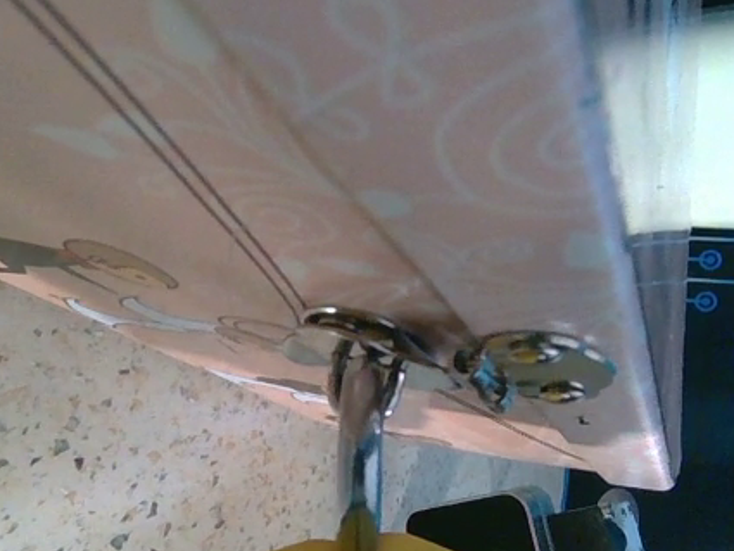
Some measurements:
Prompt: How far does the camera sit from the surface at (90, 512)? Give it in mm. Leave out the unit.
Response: 122

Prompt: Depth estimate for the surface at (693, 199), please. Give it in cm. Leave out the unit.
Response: 41.6

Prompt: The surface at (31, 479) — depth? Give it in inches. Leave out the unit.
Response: 4.4

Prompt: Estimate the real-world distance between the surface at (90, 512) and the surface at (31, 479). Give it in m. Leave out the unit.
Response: 0.016

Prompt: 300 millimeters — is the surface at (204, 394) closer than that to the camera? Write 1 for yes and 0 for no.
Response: 1

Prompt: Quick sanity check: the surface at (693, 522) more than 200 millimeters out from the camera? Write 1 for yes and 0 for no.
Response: 1

